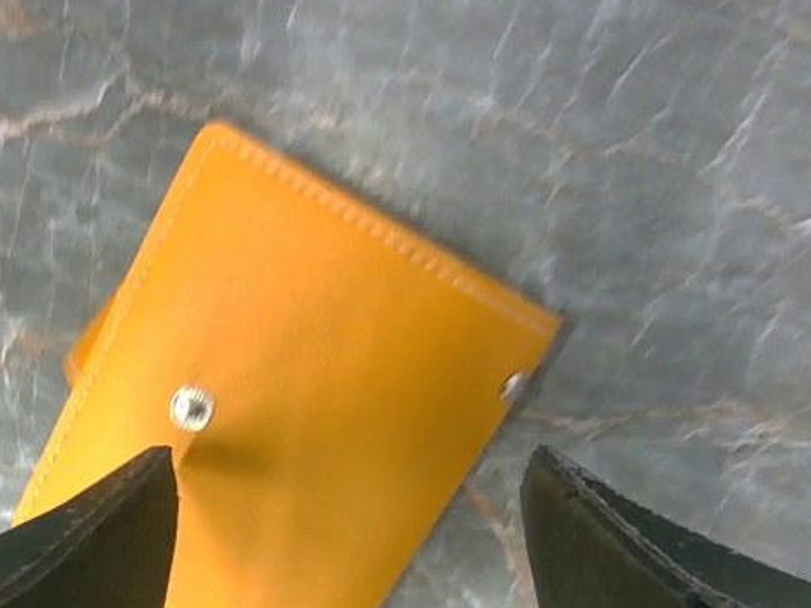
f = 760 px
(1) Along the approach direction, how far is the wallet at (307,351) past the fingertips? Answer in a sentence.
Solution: That'd be 0.7 inches.
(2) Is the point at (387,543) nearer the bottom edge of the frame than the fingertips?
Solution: Yes.
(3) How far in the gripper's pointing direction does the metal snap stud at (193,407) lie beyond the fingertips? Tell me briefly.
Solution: Roughly 0.5 inches.
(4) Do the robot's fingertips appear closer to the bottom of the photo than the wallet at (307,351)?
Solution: Yes.
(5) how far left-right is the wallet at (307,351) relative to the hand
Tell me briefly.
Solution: Probably 0.3 inches left.
